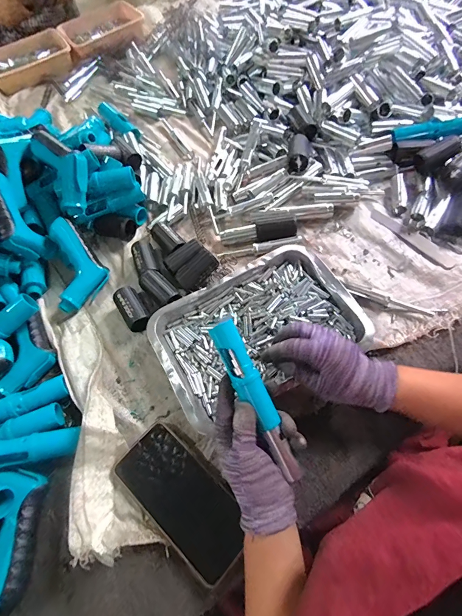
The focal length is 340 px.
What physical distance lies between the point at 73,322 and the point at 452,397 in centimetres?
48.4

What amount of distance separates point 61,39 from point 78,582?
112.4cm

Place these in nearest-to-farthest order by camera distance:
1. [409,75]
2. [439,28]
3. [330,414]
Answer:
[330,414] → [409,75] → [439,28]

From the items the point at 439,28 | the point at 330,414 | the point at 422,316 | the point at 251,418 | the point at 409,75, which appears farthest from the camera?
the point at 439,28

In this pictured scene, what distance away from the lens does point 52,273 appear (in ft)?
1.75

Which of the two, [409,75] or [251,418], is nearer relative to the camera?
[251,418]

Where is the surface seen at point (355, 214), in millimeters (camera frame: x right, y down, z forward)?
(200, -150, 551)

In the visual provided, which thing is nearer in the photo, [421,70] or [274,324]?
[274,324]

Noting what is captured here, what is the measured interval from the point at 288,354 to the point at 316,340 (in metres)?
0.03

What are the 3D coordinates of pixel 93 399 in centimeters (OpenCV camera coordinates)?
(-16.2, 10.8, 40.2)

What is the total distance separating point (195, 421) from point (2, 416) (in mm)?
240

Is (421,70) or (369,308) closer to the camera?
(369,308)

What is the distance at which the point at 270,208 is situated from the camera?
0.55m

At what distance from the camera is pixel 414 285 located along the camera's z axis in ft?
1.57

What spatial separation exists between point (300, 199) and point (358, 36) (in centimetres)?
33.9

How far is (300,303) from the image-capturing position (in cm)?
46.4

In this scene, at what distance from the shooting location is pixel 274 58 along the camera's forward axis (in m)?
0.66

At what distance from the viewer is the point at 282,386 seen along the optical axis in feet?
1.35

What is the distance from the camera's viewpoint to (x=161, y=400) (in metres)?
0.44

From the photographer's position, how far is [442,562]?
206mm

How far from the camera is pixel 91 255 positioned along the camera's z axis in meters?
0.52

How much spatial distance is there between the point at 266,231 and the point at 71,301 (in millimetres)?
305

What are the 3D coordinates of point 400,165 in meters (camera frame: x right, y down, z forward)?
(0.287, -0.241, 0.580)
